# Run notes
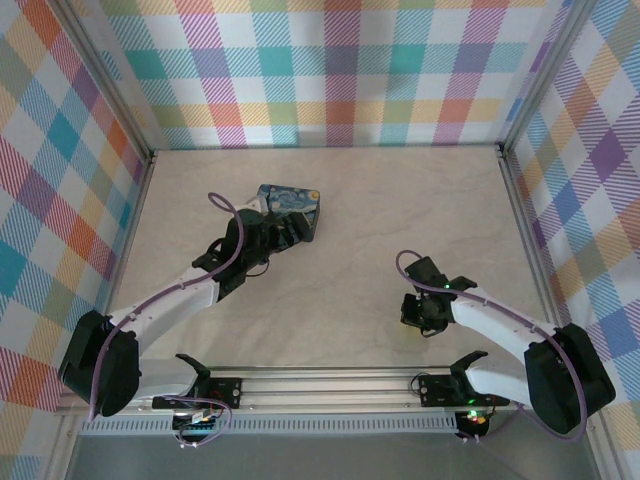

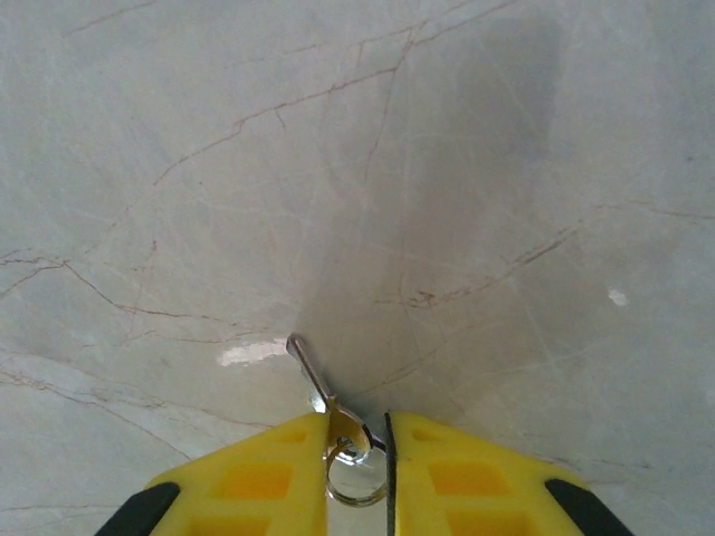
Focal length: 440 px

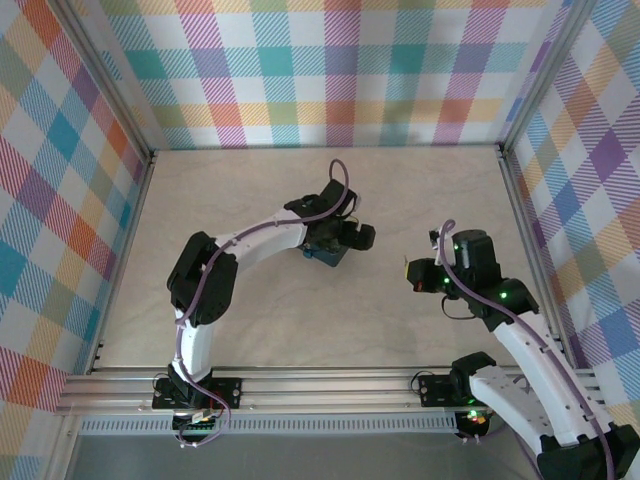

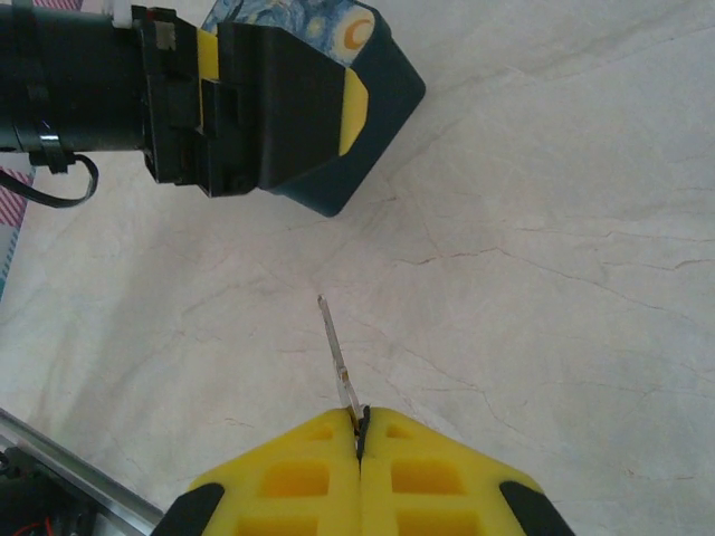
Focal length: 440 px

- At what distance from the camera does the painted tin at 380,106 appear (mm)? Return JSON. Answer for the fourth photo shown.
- {"answer_mm": 295}
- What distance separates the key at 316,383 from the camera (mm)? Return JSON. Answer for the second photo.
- {"answer_mm": 91}
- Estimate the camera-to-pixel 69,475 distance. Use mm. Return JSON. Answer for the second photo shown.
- {"answer_mm": 120}
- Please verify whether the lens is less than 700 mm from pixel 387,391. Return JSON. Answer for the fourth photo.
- {"answer": true}
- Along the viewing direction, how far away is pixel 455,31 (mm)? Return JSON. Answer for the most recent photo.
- {"answer_mm": 316}
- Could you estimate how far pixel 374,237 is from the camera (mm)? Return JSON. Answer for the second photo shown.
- {"answer_mm": 79}
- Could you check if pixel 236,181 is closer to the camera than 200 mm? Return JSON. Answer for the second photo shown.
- {"answer": true}
